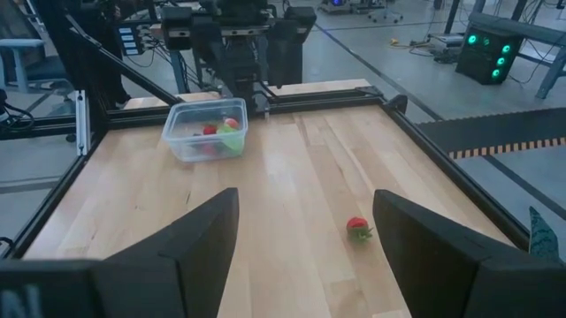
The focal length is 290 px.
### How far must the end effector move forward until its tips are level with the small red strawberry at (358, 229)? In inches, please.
around 10.3 in

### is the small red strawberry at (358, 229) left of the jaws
no

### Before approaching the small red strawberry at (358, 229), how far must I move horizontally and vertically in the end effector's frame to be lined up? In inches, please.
4.0 in to the right, then 7.5 in down

